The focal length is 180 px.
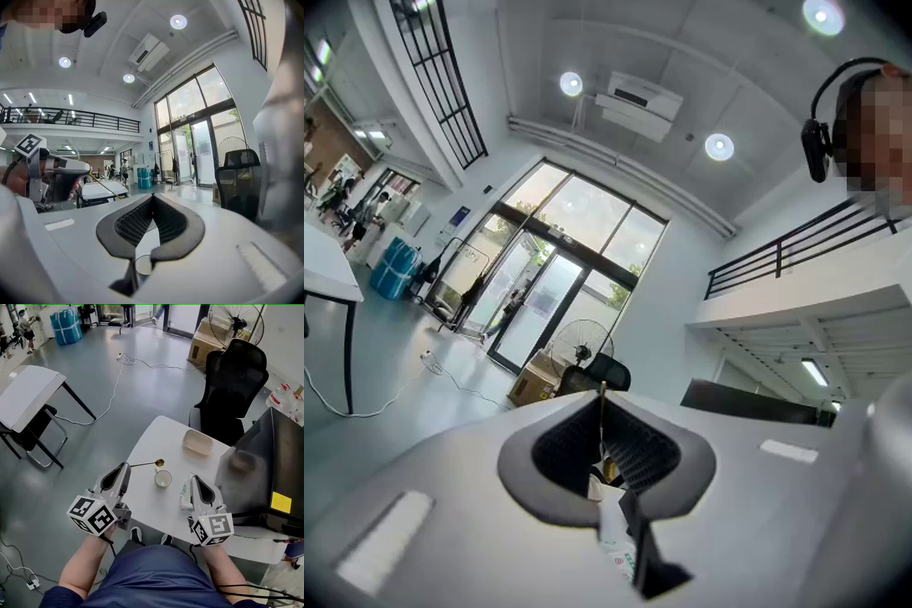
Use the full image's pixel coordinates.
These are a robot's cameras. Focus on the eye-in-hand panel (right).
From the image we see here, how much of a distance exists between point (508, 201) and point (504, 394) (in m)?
3.831

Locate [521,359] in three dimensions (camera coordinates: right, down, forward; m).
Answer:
(-1.503, 0.978, 2.866)

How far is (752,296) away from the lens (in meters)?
2.036

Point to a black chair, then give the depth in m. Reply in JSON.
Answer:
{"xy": [596, 377], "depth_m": 1.057}

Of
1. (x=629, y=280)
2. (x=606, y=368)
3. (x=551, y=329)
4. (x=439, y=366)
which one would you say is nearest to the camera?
(x=606, y=368)

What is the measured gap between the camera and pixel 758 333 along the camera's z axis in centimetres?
259.4

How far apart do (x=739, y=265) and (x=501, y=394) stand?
14.037 ft

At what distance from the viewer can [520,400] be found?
1999mm

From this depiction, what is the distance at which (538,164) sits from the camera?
11.808 feet

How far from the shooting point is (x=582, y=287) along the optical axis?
129.32 inches

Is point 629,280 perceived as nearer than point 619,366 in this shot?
No

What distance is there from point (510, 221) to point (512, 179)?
3.550 feet

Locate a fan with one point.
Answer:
(577,353)

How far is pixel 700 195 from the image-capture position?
11.834ft

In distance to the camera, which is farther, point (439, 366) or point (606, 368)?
point (439, 366)

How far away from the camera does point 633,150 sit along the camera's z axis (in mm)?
3508

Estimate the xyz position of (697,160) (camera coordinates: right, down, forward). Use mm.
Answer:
(2083, -3247, 3206)

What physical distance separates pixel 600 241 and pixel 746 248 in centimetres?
290.6

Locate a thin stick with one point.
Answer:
[601,431]

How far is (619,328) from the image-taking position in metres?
3.007
